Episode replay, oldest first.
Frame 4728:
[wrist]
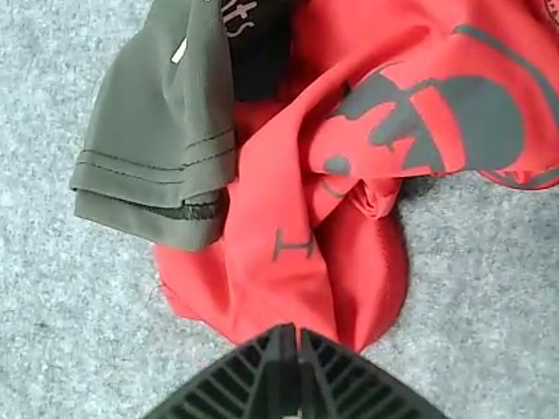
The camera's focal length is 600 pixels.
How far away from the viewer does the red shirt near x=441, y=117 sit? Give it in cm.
19 cm
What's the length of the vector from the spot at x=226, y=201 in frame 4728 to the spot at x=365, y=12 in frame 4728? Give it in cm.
9 cm
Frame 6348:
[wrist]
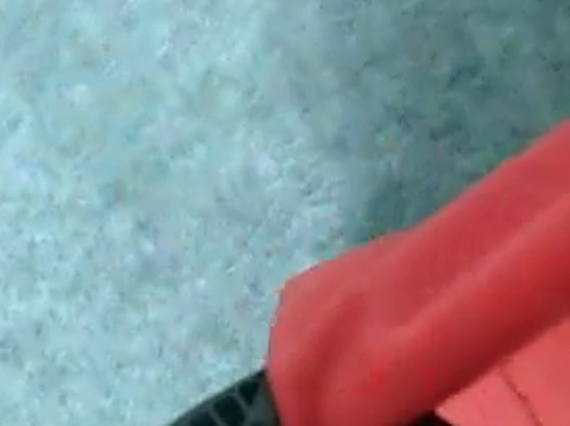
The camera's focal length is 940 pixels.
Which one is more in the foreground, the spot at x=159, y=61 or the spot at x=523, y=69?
the spot at x=523, y=69
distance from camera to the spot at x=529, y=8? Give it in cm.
20 cm
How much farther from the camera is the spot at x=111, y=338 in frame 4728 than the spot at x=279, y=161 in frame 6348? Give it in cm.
9 cm
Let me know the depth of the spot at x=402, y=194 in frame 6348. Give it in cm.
21 cm
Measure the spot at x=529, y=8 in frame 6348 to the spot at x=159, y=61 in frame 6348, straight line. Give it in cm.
9 cm
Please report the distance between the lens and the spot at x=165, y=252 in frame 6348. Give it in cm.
23 cm
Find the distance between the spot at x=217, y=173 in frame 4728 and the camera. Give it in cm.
22 cm
